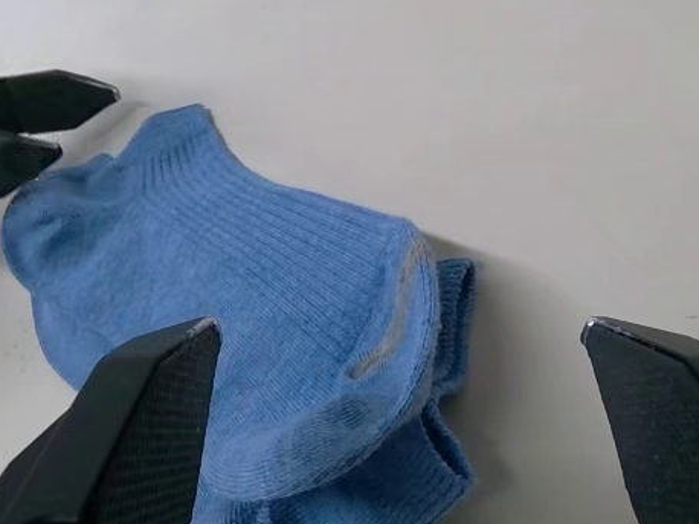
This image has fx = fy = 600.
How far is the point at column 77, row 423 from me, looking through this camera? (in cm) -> 6.6 centimeters
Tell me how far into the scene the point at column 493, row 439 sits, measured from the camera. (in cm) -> 12.5 centimeters
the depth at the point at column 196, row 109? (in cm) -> 25.7 centimeters
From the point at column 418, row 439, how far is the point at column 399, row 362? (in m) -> 0.016 meters
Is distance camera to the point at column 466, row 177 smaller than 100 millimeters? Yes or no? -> No
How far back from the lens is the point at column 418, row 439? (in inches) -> 4.9 inches
